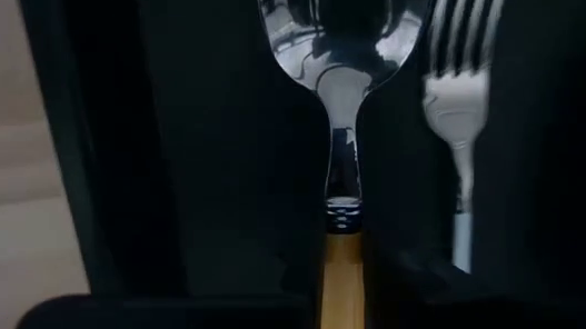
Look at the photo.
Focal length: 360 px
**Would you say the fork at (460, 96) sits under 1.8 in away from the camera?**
no

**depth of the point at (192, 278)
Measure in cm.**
about 12.6 cm

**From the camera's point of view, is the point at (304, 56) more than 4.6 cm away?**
yes

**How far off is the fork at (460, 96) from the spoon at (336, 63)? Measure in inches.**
about 1.8 in

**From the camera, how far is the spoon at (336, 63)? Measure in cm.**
about 10.1 cm

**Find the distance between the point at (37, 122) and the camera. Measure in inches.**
about 4.2 in

